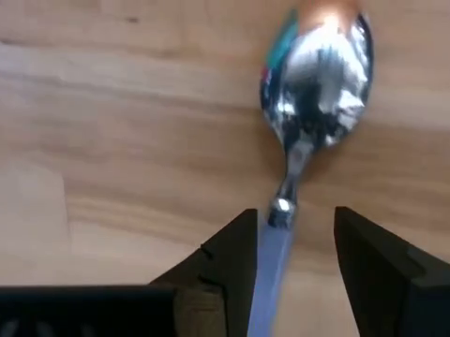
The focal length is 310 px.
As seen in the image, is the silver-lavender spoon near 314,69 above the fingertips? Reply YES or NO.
YES
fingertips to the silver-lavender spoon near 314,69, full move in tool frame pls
0.4 cm right, 5.1 cm up and 0.7 cm forward
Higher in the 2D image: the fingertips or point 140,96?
point 140,96
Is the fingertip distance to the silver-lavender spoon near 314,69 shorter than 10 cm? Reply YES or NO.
YES
